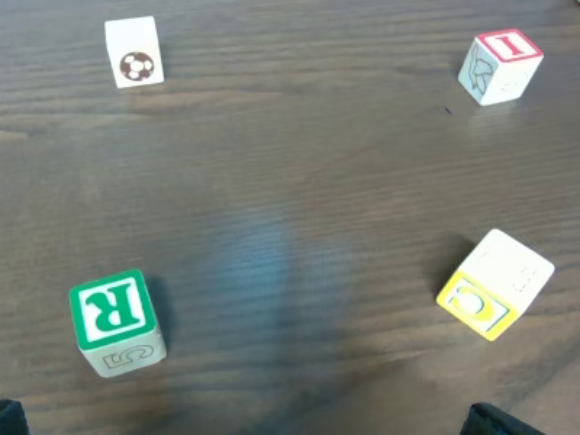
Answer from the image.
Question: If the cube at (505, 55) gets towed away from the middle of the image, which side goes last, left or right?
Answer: Left

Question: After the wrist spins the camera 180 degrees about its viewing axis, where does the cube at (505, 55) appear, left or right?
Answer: Left

